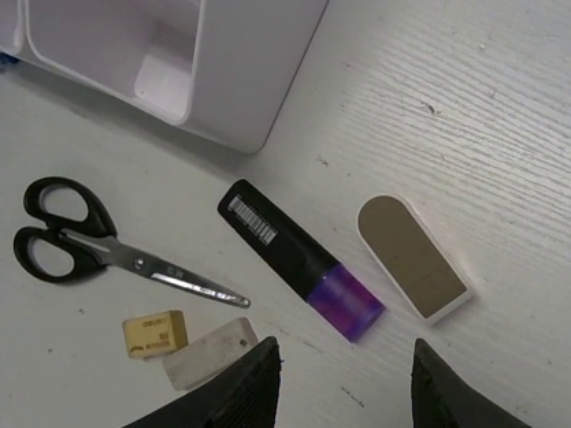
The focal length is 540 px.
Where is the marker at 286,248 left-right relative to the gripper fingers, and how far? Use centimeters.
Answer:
3.6 centimeters to the left.
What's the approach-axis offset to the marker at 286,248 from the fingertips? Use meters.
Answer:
About 0.111 meters.
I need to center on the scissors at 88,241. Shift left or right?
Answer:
Left.
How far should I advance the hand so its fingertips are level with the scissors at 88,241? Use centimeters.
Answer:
About 14.3 centimeters.
